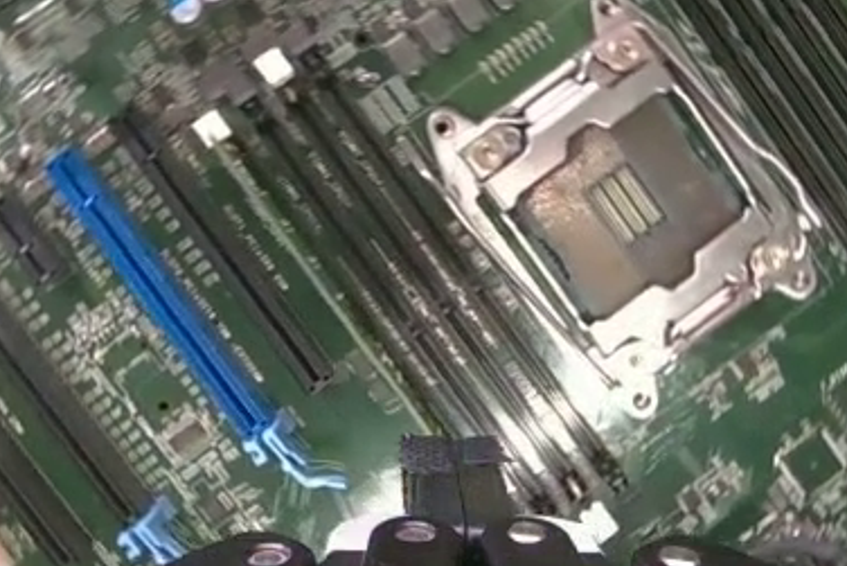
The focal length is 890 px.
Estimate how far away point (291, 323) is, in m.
0.234
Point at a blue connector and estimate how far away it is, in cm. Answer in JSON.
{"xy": [264, 434], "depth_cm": 22.9}
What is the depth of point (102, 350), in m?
0.241
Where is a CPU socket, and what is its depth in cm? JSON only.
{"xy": [638, 215], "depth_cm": 24.4}
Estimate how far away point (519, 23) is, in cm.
24.4
